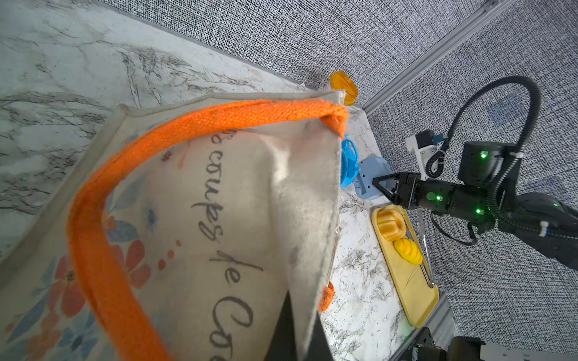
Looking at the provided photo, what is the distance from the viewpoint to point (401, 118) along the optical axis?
781 mm

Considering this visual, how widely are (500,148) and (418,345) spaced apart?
448 millimetres

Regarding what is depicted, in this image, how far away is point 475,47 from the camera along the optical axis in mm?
619

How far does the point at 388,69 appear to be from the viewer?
0.726 meters

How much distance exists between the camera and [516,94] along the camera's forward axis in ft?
1.837

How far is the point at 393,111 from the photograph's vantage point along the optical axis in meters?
0.801

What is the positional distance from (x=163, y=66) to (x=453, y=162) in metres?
0.830

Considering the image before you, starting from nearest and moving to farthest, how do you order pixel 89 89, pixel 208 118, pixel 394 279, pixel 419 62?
pixel 208 118
pixel 89 89
pixel 394 279
pixel 419 62

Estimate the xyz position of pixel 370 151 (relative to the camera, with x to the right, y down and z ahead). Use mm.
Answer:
(272, -109, 727)

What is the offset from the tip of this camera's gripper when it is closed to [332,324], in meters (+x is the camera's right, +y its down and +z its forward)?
(0.071, 0.199, 0.289)

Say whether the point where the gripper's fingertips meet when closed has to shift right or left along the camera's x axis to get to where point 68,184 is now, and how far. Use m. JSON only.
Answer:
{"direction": "left", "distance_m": 0.248}

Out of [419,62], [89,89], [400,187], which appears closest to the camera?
[89,89]

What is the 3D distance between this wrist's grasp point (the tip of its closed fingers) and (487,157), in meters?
0.356

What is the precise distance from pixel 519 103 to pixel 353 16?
50.7cm

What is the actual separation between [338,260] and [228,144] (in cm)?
40.6

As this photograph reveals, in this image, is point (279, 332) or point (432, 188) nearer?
point (279, 332)

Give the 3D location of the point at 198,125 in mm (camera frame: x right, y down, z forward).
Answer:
(-55, -31, 114)

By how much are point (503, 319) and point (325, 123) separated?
0.853 meters

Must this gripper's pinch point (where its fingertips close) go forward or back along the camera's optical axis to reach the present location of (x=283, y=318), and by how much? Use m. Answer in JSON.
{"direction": "back", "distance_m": 0.022}

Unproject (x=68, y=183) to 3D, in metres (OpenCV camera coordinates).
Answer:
(-0.248, -0.001, 0.220)

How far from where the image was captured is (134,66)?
1.092 feet

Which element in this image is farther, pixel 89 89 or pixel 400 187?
pixel 400 187

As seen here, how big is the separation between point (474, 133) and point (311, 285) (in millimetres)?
797

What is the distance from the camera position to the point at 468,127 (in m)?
0.636

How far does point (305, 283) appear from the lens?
78 millimetres

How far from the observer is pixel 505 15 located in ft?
1.871

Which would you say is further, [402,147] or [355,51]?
[402,147]
